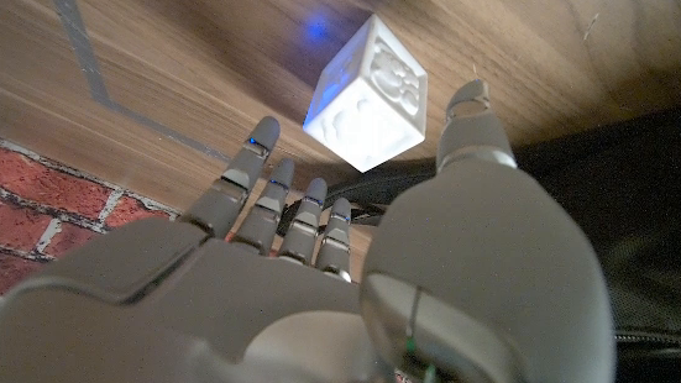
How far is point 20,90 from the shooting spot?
0.952ft

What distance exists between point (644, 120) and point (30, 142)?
696mm

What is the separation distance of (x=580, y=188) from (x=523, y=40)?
0.09 meters

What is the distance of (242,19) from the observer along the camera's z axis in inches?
6.98

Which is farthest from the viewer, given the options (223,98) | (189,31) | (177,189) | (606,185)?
(177,189)

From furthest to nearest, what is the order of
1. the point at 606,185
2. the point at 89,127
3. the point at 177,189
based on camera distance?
the point at 177,189, the point at 89,127, the point at 606,185

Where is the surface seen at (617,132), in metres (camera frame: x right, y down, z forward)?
(0.175, -0.034, 0.183)

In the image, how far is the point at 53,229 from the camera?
0.42 meters

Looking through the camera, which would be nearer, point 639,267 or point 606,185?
point 639,267

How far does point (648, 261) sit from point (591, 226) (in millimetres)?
26

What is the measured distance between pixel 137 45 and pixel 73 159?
343 mm

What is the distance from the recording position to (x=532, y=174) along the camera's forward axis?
8.36 inches

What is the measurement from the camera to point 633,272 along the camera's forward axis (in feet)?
0.48

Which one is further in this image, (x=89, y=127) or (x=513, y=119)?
(x=89, y=127)

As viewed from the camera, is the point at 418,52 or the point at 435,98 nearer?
the point at 418,52

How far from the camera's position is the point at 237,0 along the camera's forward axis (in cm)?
16.8

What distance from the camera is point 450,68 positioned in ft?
0.58

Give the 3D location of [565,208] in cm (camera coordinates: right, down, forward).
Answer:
(14.1, 1.0, 18.0)

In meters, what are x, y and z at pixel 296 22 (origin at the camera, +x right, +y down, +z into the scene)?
(-0.028, -0.098, 0.172)

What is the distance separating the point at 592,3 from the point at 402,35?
0.09m

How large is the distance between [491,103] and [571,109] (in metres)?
0.05

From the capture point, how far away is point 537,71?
16.9 cm

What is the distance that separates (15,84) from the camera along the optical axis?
0.28m
